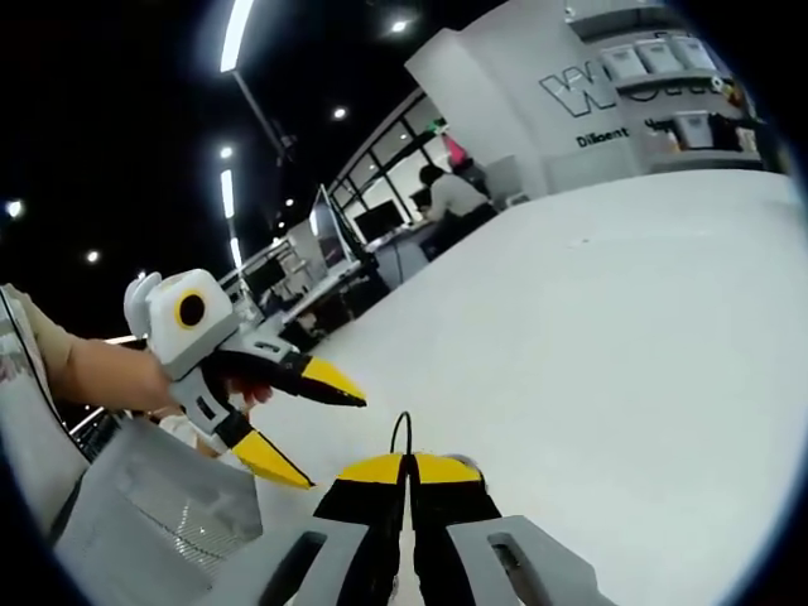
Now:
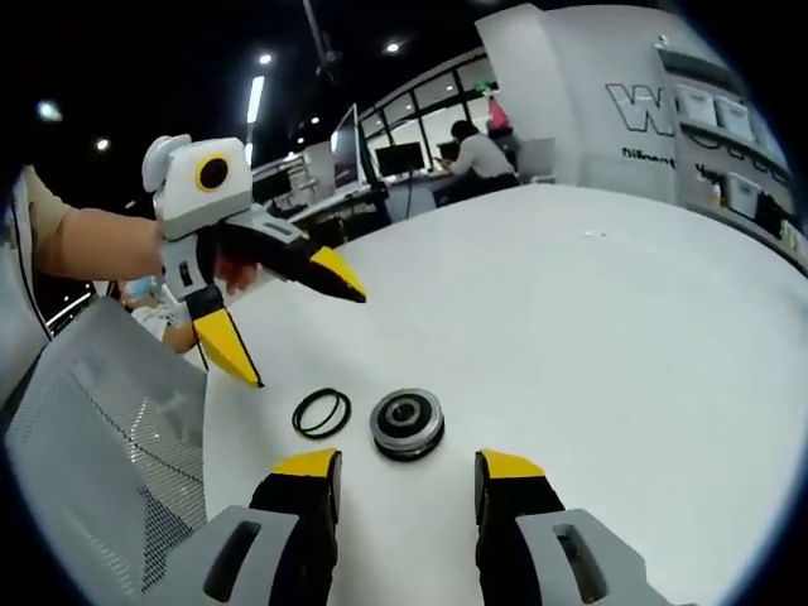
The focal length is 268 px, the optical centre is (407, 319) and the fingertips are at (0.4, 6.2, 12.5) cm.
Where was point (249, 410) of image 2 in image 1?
[305, 505]
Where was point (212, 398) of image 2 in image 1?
[265, 498]
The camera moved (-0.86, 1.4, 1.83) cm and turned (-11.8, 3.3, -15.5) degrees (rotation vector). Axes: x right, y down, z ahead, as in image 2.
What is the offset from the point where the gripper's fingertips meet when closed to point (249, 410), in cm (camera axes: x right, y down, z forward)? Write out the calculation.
Same point in image 1: (305, 505)
Lens distortion: too large to triangulate
Depth ≈ 19.9 cm
Right of the camera ≈ -14.1 cm
Down from the camera ≈ 8.1 cm
From the fingertips = (right, down, depth) - fingertips = (-14.1, 8.1, 19.9) - (0.4, 6.2, 12.5) = (-14.5, 1.9, 7.4) cm
Is that point where the fingertips would close? no
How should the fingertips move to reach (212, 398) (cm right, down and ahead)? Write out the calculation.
Same point in image 1: (265, 498)
Lens distortion: too large to triangulate
Depth ≈ 22.6 cm
Right of the camera ≈ -21.2 cm
Down from the camera ≈ 8.6 cm
From the fingertips = (right, down, depth) - fingertips = (-21.2, 8.6, 22.6) - (0.4, 6.2, 12.5) = (-21.6, 2.4, 10.1) cm
Is that point where the fingertips would close? no
